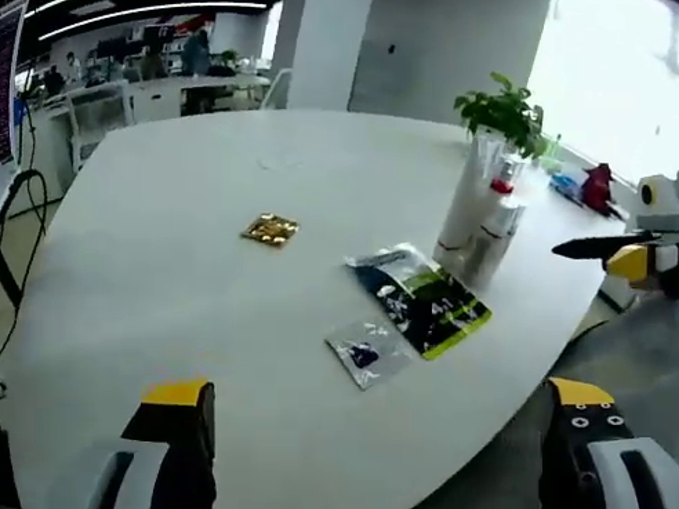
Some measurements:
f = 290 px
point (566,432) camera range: 5.5 cm
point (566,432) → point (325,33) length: 315.4 cm
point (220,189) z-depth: 47.2 cm
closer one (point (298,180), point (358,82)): point (298,180)
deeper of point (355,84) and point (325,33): point (355,84)
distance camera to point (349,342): 26.8 cm
